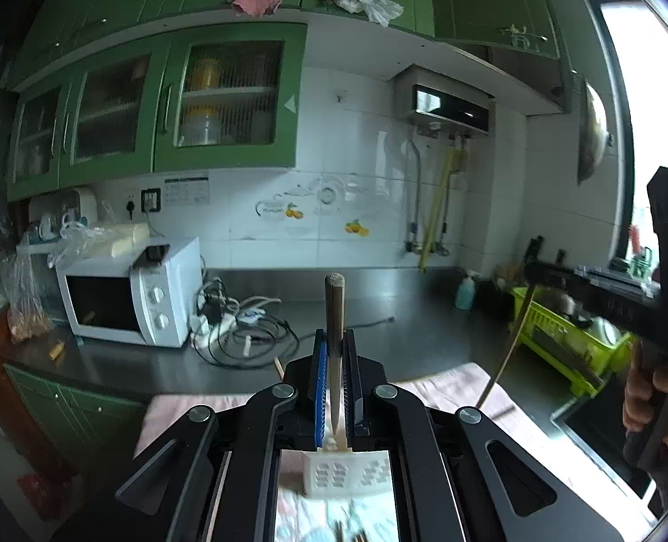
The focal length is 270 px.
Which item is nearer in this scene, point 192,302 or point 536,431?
point 536,431

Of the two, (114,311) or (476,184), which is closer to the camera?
(114,311)

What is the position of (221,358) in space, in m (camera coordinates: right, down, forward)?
(-0.292, 0.227, 0.640)

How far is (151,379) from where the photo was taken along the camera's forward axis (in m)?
0.510

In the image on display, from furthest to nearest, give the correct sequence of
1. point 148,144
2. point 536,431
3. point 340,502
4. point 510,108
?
point 510,108
point 148,144
point 536,431
point 340,502

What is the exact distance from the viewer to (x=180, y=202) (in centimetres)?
84.2

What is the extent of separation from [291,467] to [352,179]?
90.6cm

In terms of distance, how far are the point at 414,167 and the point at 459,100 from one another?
33.6 cm

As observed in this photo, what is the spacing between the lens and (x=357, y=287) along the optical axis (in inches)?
42.64

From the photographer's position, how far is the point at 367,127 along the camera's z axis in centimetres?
90.7

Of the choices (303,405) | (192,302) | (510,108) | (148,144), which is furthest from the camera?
(510,108)

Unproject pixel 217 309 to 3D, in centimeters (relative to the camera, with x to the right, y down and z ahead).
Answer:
(-34.2, 11.4, 73.8)

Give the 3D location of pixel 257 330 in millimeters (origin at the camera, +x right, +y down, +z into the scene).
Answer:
(-230, 180, 782)

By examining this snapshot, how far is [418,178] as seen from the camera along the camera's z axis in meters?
1.009

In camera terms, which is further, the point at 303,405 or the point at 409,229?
the point at 409,229

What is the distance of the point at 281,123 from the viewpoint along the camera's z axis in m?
0.564

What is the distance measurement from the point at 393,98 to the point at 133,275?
105.0 cm

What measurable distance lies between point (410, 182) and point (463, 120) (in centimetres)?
33.2

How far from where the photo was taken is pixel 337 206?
0.984 m

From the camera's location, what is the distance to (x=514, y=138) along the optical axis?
87.5 cm

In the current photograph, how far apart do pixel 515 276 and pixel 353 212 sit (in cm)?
75.8

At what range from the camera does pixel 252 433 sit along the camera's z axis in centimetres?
6.1

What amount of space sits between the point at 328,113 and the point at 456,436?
1011mm
